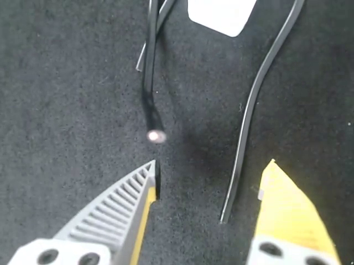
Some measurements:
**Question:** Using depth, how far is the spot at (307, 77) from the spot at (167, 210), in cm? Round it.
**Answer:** 11 cm

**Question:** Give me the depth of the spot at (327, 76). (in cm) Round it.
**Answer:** 13 cm

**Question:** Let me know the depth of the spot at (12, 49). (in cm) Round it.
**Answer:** 15 cm

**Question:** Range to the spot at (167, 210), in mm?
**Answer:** 148 mm

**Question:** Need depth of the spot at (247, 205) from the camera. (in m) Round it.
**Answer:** 0.14 m

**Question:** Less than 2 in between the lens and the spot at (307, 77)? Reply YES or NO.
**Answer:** NO

